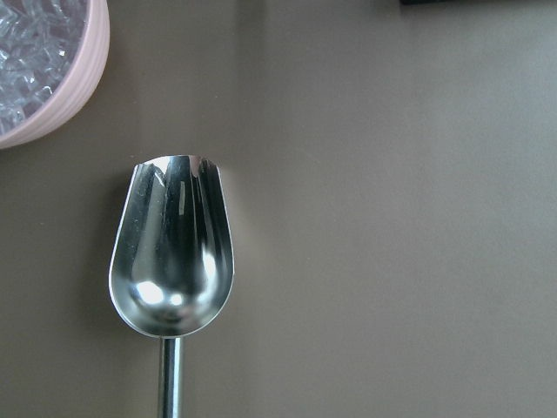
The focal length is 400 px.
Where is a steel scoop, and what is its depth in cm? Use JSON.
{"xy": [171, 261], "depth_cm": 32.5}
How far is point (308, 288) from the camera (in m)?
0.348
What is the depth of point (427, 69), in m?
0.344
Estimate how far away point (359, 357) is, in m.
0.347
